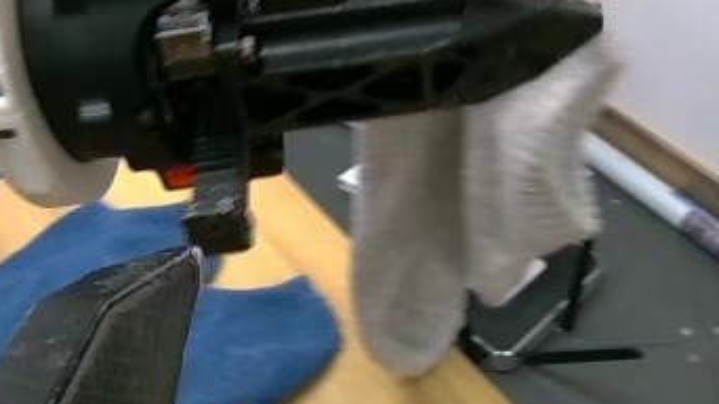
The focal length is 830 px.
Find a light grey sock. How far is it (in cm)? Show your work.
Location: (408, 287)
Edges: (355, 244), (464, 242)
Span in the image = √((464 - 355)² + (244 - 242)²) = 109 px
True span ≈ 4.2 cm
Distance from the camera = focal length · true span / span in the image = 830 · 4.2 / 109 = 32.0 cm
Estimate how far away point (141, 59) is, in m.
0.151
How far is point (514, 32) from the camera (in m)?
0.155
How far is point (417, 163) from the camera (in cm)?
28.1
